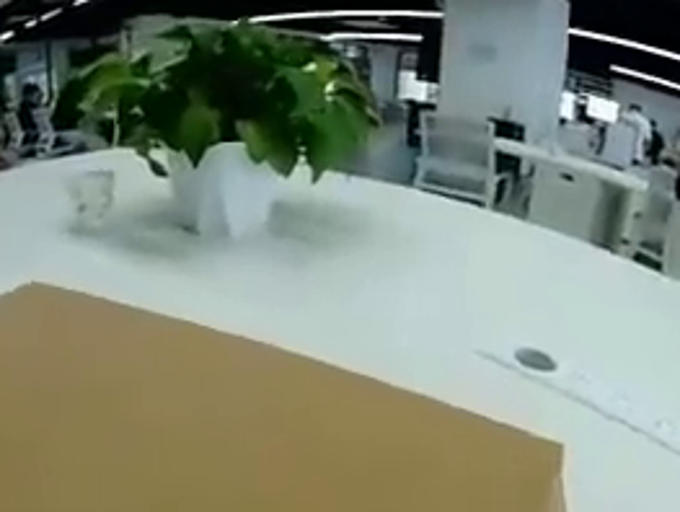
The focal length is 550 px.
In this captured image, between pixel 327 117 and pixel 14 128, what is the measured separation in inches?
222.45

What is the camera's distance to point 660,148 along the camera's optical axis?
210.94 inches

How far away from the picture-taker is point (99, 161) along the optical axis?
1441 millimetres

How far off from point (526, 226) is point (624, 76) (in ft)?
19.239

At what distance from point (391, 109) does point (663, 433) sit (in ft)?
18.367

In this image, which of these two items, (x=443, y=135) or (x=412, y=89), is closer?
(x=443, y=135)

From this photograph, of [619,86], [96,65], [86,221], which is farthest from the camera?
[619,86]

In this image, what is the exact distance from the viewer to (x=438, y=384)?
0.395 meters

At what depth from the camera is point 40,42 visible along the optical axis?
546.9cm

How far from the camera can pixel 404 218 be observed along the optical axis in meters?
0.915

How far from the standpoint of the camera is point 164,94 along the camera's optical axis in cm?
62.6

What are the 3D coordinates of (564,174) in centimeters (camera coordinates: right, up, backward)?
(125.5, 53.3, -292.0)

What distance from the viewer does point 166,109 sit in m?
0.630

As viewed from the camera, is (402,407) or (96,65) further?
(96,65)

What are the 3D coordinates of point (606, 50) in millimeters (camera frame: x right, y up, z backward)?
(3040, 2604, -5537)

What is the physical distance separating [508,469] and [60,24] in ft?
22.815

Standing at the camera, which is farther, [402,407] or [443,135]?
[443,135]

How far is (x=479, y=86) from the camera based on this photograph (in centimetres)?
524.8

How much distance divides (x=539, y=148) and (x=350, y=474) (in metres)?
3.524

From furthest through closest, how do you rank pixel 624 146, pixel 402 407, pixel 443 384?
pixel 624 146 > pixel 443 384 > pixel 402 407

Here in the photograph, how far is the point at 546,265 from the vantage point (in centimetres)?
76.6

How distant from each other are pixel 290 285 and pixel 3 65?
6.446 m

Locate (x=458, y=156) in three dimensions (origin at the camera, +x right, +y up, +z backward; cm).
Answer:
(72.0, 63.7, -328.0)
